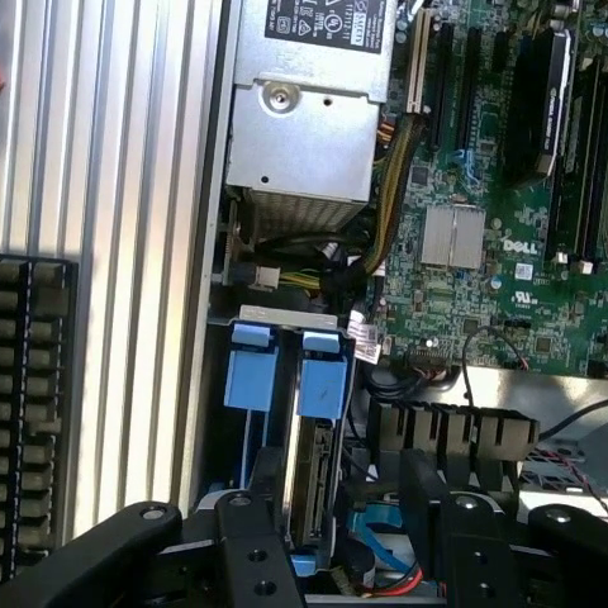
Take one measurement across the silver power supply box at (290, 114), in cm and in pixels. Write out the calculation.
Actual span: about 6.3 cm
Endpoints: (233, 110), (378, 122)
Span in pixels = sqrt((378 - 233)^2 + (122 - 110)^2) = 145 px
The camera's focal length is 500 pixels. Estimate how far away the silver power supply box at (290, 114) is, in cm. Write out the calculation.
Distance from the camera = focal length * actual span / span in pixels = 500 * 6.3 / 145 = 21.7 cm
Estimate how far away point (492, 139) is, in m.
0.369
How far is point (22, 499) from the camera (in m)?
0.349
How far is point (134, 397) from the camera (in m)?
0.387
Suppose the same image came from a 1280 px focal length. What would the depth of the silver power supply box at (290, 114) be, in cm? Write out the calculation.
Distance from the camera = focal length * actual span / span in pixels = 1280 * 6.3 / 145 = 55.6 cm
